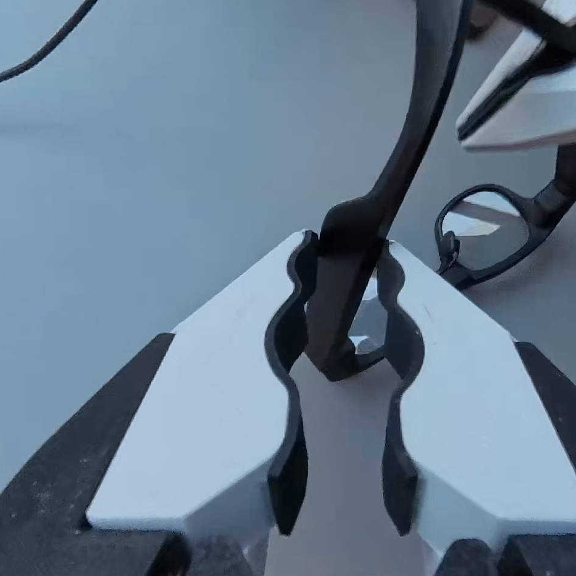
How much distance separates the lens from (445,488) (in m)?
0.065

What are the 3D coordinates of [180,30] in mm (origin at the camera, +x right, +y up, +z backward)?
(-49, 126, -250)

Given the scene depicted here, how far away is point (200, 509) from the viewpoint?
0.219ft

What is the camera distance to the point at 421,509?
69 mm

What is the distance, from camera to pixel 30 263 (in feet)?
0.735

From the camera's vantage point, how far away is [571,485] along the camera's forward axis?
2.48 inches

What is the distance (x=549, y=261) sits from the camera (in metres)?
0.250

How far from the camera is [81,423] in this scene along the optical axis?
8.2 centimetres

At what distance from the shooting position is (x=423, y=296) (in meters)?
0.104

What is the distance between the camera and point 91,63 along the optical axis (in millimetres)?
243
